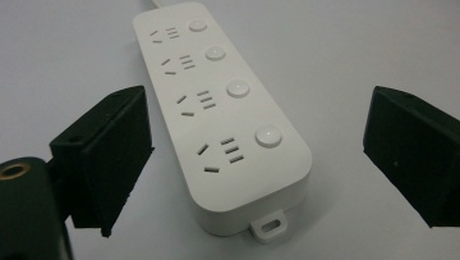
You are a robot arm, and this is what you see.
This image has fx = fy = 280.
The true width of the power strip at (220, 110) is 66 millimetres.
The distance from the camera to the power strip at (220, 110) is 171 millimetres.
